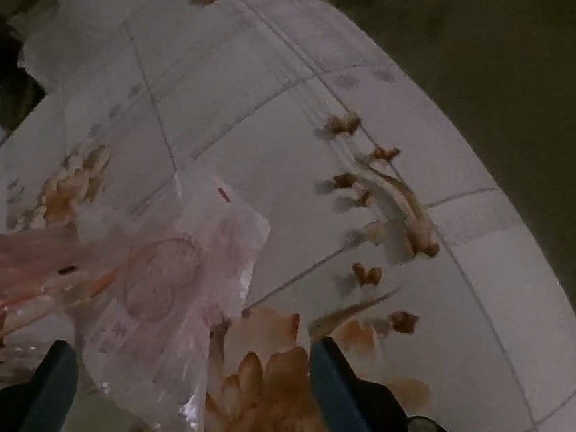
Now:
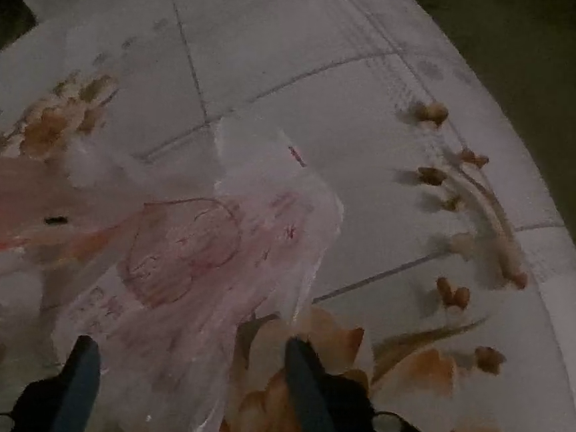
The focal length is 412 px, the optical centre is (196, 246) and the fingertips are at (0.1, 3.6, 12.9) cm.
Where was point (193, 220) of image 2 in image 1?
[166, 255]
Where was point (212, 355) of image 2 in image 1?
[193, 352]
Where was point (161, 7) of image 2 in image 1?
[133, 75]
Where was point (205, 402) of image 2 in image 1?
[193, 389]
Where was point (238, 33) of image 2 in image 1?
[191, 88]
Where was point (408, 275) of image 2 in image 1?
[328, 266]
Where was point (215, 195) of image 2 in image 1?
[177, 233]
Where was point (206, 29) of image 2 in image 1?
[167, 88]
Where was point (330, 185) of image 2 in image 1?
[257, 209]
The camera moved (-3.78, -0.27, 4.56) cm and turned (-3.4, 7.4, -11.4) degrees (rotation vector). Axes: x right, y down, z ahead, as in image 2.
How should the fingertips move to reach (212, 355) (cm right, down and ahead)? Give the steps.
In image 1: (193, 352)
Lens distortion: small
With the camera's turn undone = (193, 352) rotated by (3.4, -7.4, 11.4) degrees = (122, 320)
Parallax in x = 122 − 212 = -90 px
Pixels from centre = 122 − 196 = -74 px
Depth = (focal length × move right − pixels from centre × move ahead) ÷ parallax = (412 × (-3.78) − (-74) × 4.56) ÷ (-90) = (-1557.36 − (-337.44)) ÷ (-90) = -1219.92 ÷ (-90) = 13.6 cm
Right of the camera = (x − centre x) × depth ÷ focal length = (212 − 196) × 13.6 ÷ 412 = 0.5 cm
Down from the camera = (y − centre y) × depth ÷ focal length = (355 − 246) × 13.6 ÷ 412 = 3.6 cm
Offset = (right, down, depth) − fingertips = (0.5, 3.6, 13.6) − (0.1, 3.6, 12.9) = (0.4, 0.0, 0.7) cm
Would the fingertips close on that exact spot? maybe
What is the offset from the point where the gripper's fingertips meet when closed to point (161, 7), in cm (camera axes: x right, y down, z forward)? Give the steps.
In image 1: (133, 75)
Lens distortion: large, but it mostly cancels out here
With the camera's turn undone = (133, 75) rotated by (3.4, -7.4, 11.4) degrees = (115, 26)
Parallax in x = 115 − 161 = -46 px
Pixels from centre = 115 − 196 = -81 px
Depth = (focal length × move right − pixels from centre × move ahead) ÷ parallax = (412 × (-3.78) − (-81) × 4.56) ÷ (-46) = (-1557.36 − (-369.36)) ÷ (-46) = -1188 ÷ (-46) = 25.8 cm
Right of the camera ≈ -2.5 cm
Down from the camera ≈ -17.0 cm
Offset = (right, down, depth) − fingertips = (-2.5, -17.0, 25.8) − (0.1, 3.6, 12.9) = (-2.6, -20.6, 12.9) cm
Would the fingertips close on that exact spot? no
